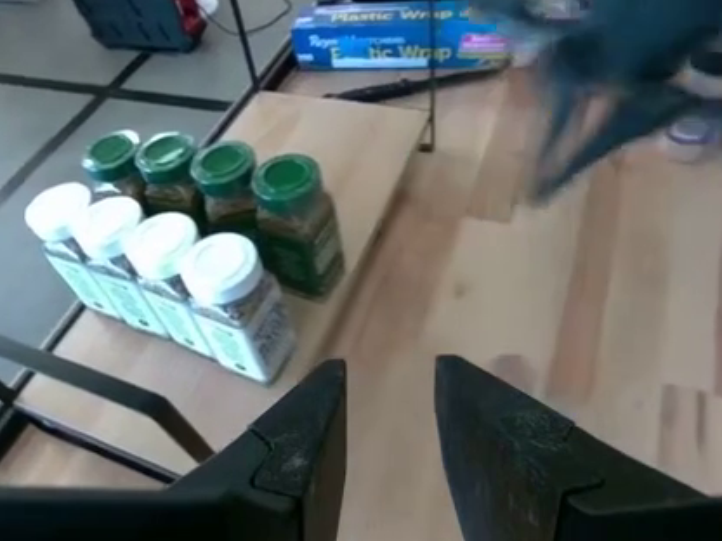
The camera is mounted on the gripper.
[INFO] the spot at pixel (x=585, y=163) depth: 12.5 in.
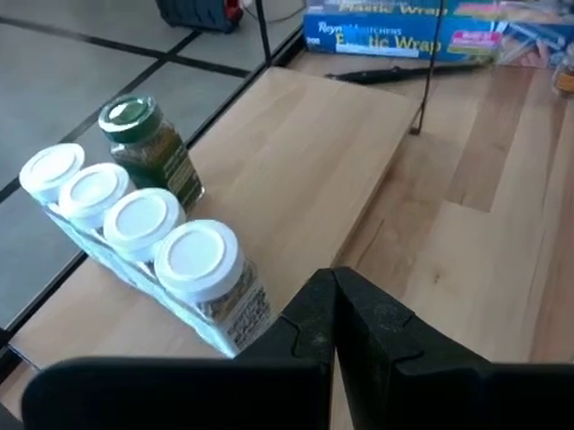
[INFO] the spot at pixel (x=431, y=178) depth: 15.9 in.
